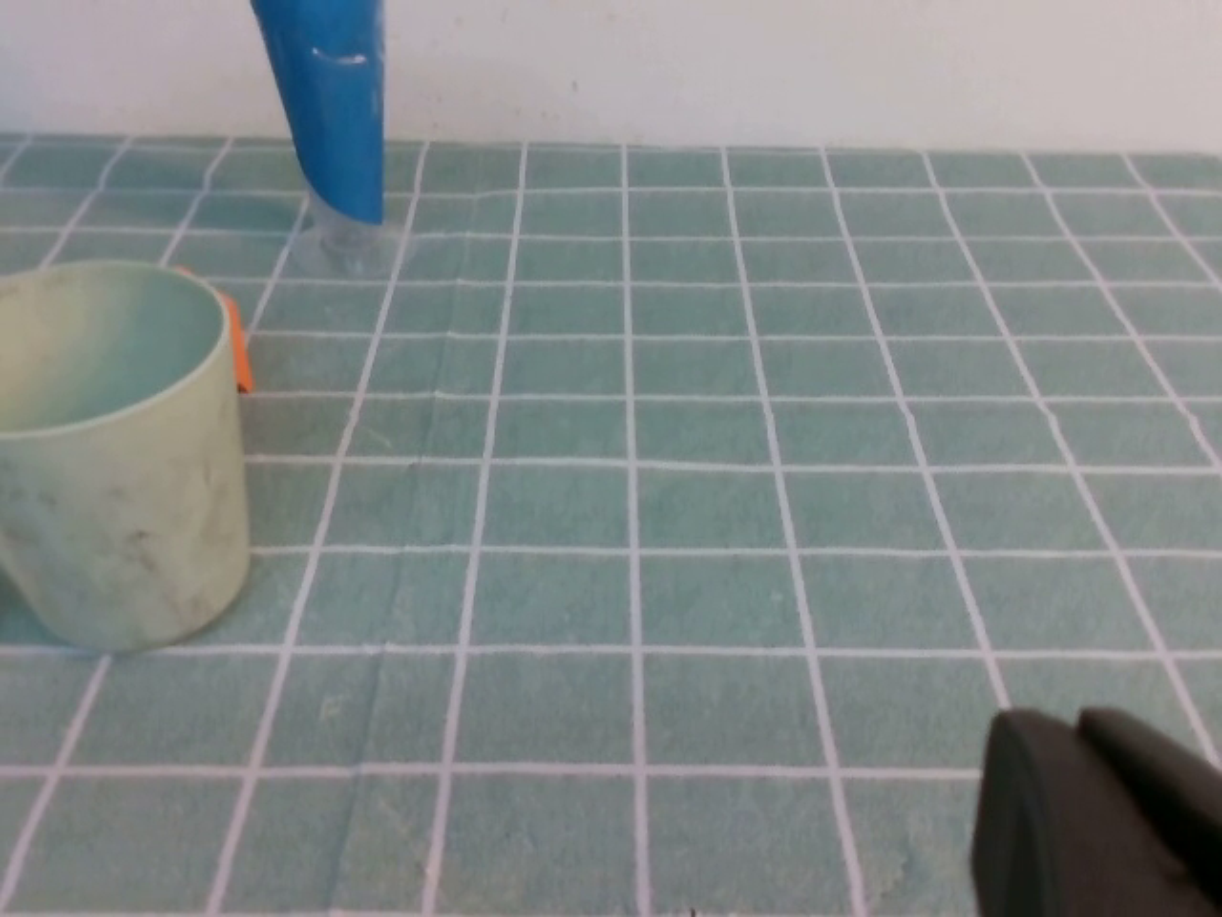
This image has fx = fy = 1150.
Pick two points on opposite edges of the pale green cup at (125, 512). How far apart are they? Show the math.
True size ≈ 10.5 cm
Opposite edges: (125, 262), (125, 650)
Apparent size = 650 − 262 = 388 px
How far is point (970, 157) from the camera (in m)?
0.57
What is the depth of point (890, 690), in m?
0.31
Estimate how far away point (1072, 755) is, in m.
0.10
